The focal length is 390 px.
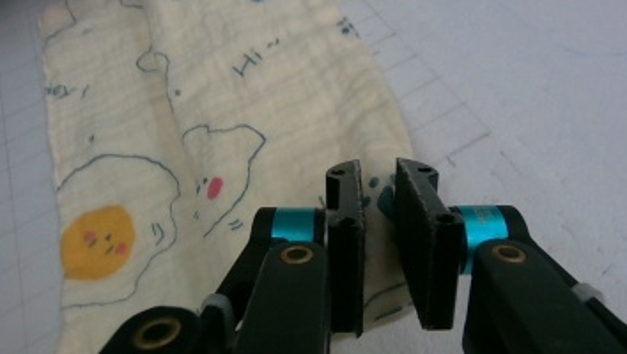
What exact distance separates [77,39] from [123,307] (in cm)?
18.5

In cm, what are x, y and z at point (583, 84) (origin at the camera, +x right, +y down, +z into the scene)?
(12.6, -4.3, 17.1)

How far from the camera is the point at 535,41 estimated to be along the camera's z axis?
18.8cm

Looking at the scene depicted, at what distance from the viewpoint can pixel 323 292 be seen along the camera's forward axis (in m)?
0.060

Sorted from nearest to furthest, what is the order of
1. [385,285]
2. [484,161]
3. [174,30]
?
[385,285] → [484,161] → [174,30]

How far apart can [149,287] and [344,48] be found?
5.87 inches

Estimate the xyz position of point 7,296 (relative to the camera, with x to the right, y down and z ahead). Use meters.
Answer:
(-0.133, 0.052, 0.175)

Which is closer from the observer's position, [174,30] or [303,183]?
[303,183]

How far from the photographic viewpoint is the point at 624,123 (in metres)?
0.158

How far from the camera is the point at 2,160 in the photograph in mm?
216

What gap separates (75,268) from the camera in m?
0.176

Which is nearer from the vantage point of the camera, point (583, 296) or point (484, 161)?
point (583, 296)

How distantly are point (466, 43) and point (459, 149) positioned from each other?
6.5 centimetres

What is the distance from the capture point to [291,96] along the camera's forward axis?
0.197 metres

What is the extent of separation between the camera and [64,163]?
207 mm

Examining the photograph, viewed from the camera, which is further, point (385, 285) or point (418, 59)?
point (418, 59)

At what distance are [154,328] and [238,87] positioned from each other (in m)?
0.163

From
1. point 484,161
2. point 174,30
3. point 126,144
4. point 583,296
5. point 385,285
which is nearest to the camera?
point 583,296

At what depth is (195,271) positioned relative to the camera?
16.4cm

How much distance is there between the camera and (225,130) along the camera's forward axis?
193mm

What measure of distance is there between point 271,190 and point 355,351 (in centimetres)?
7.4

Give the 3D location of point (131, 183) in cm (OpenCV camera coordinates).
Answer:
(-8.8, 0.3, 19.3)

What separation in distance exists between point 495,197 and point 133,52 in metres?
0.219
